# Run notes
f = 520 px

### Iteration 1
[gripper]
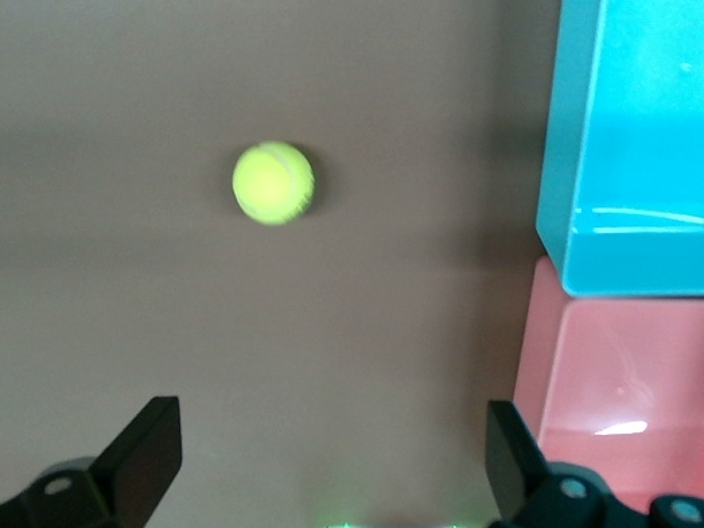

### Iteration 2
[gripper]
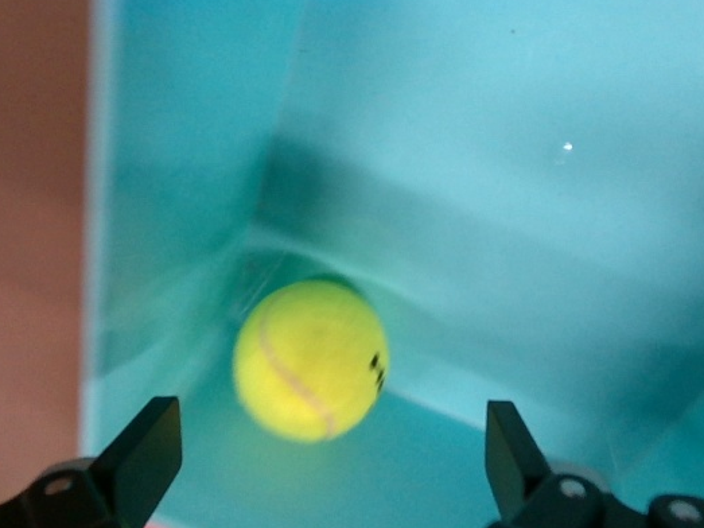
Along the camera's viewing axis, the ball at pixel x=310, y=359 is 20.4 centimeters out.
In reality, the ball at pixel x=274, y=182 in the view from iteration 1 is 6.6 centimeters wide.
